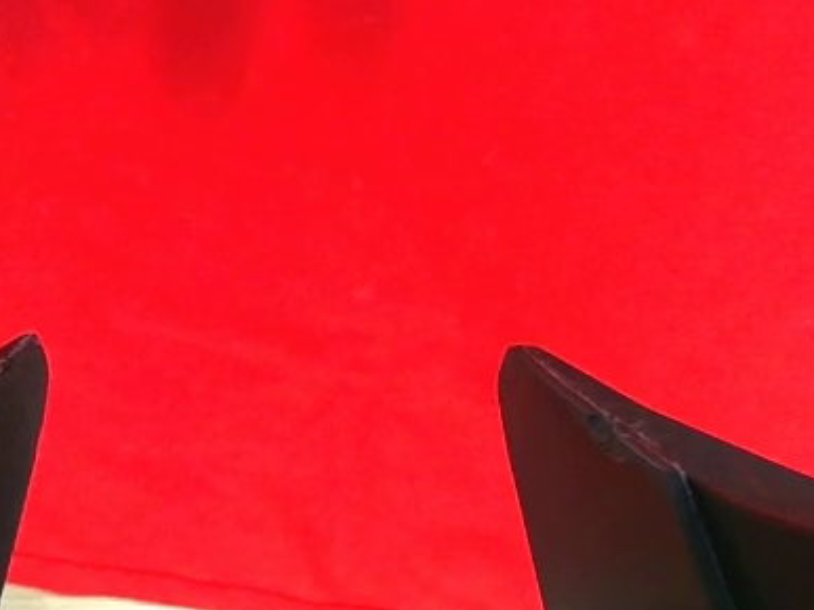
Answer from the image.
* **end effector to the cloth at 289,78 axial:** 3.7 inches
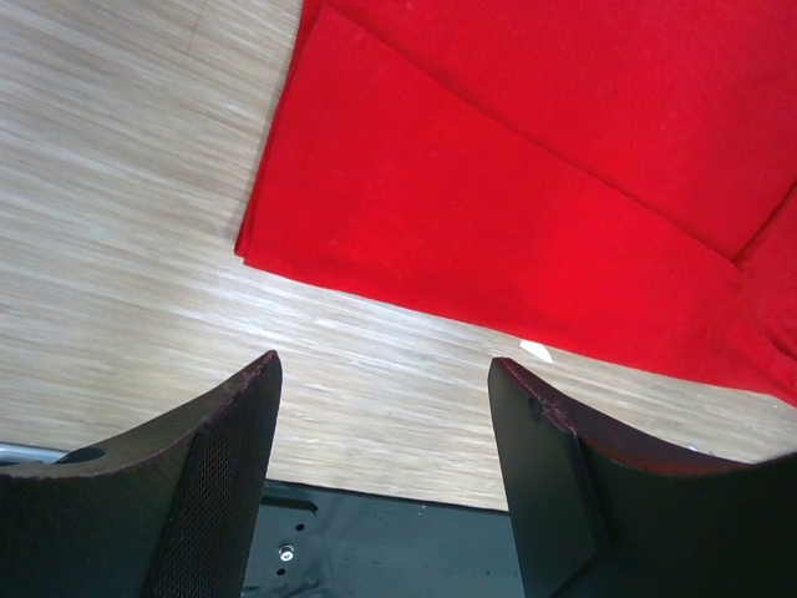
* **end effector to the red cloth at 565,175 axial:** 7.2 inches
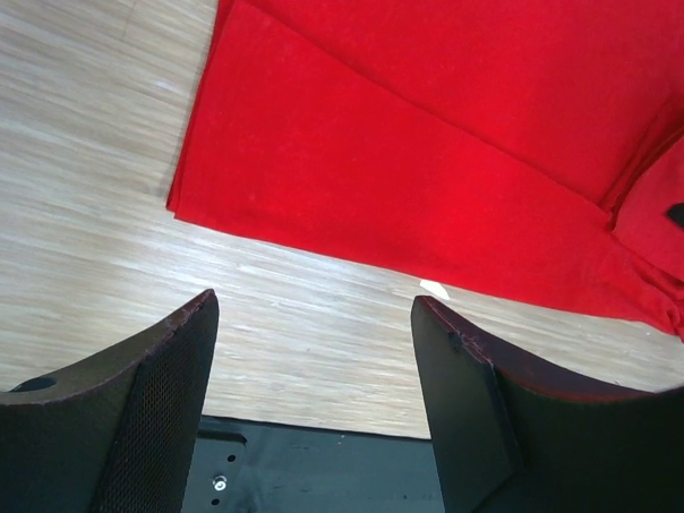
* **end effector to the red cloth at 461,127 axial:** 8.1 inches
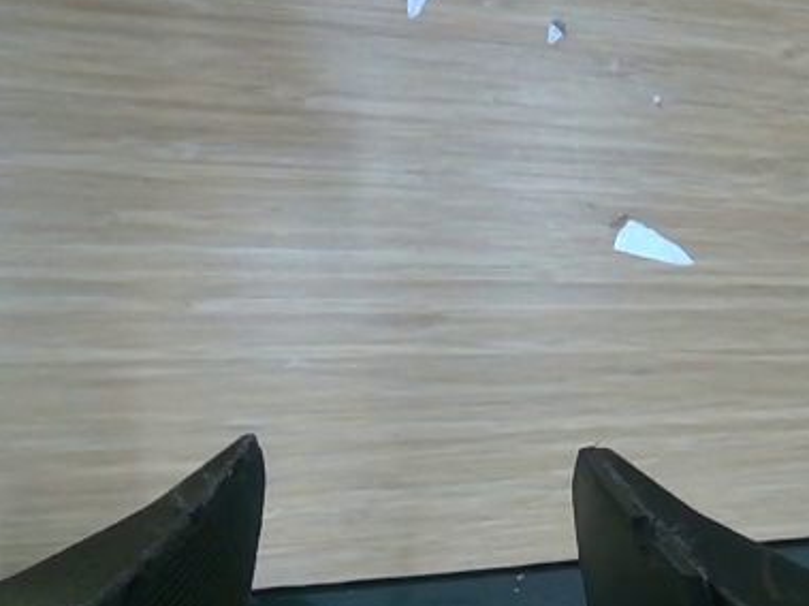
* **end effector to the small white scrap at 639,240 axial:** 5.8 inches
